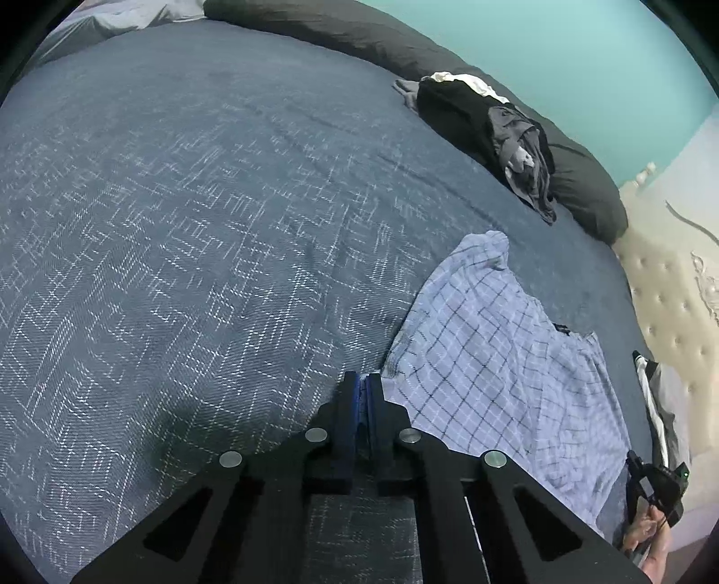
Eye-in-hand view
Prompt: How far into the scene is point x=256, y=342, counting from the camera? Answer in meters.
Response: 0.122 m

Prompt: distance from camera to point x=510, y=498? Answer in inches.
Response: 1.9 in

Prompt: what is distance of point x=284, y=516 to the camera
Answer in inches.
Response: 1.8 in

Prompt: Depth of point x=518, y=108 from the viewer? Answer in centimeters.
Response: 62.4 cm

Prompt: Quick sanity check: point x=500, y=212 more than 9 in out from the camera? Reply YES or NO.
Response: YES

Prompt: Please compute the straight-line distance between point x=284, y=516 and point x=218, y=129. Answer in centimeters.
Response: 24.7 cm

